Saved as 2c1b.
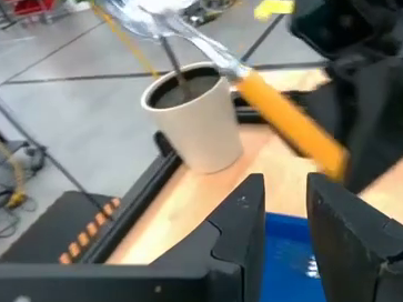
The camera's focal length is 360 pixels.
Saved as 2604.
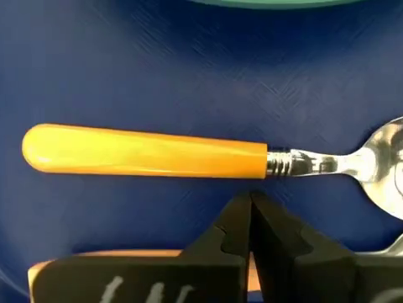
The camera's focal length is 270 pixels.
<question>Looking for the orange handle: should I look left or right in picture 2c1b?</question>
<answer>Right.</answer>
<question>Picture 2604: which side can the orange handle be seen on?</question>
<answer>Left.</answer>
